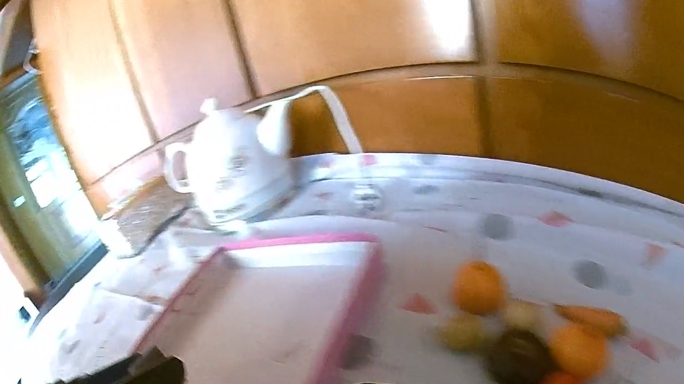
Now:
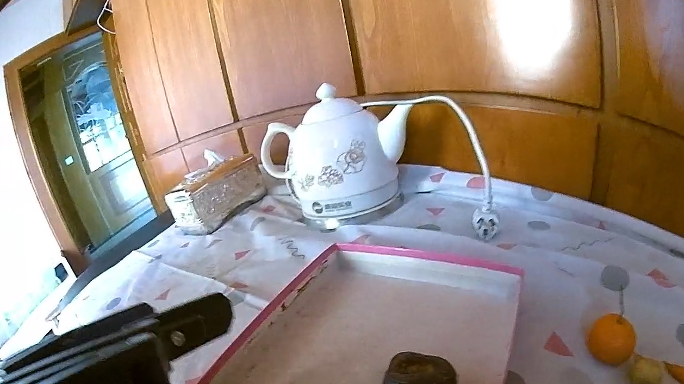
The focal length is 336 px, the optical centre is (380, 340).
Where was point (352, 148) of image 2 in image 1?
[237, 154]
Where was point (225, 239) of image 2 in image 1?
[148, 258]
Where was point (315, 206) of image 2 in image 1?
[216, 213]
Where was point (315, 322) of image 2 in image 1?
[203, 320]
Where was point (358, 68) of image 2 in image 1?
[249, 74]
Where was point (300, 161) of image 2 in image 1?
[196, 174]
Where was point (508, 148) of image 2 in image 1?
[392, 120]
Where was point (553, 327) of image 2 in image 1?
[418, 287]
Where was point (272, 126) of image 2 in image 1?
[172, 146]
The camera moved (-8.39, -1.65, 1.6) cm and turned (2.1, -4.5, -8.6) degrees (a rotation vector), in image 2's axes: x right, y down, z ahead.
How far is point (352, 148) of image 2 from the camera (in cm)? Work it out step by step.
Match in image 1: (237, 154)
Lens distortion: too large to triangulate
Estimated depth ≈ 35.5 cm
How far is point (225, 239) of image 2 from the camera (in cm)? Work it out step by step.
Match in image 1: (148, 258)
Lens distortion: too large to triangulate
Estimated depth ≈ 47.1 cm
